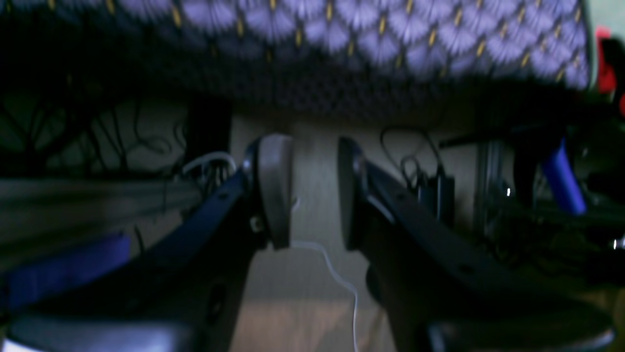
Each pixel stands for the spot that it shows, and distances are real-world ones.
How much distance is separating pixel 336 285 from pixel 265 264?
0.260 meters

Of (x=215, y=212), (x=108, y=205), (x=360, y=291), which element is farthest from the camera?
(x=360, y=291)

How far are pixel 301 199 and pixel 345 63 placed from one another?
741mm

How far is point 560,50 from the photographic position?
0.217m

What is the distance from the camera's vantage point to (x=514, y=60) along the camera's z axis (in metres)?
0.207

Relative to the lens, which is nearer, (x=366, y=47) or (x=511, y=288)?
(x=511, y=288)

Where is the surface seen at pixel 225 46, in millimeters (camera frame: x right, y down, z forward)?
(-62, -93, 190)

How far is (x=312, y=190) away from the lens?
36.59 inches

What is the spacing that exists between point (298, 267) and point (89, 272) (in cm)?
73.4

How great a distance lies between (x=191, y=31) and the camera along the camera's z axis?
17.8cm

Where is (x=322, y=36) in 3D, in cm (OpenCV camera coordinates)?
(0.7, -9.7, 18.5)

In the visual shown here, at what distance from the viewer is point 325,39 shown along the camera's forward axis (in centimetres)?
18.6

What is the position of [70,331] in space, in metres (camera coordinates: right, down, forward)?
(-0.036, 0.023, 0.039)

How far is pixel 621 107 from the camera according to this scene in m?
0.233

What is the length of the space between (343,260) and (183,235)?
0.939 metres

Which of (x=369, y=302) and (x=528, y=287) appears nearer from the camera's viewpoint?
(x=528, y=287)

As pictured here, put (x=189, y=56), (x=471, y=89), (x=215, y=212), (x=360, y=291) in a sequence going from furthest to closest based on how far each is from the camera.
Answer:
(x=360, y=291) → (x=471, y=89) → (x=189, y=56) → (x=215, y=212)

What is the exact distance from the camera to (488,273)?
53 millimetres

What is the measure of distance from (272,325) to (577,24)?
100.0 centimetres

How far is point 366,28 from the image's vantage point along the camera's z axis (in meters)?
0.188

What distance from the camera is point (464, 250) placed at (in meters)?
0.060

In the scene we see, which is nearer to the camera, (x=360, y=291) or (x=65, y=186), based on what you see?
(x=65, y=186)

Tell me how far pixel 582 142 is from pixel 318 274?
0.800m
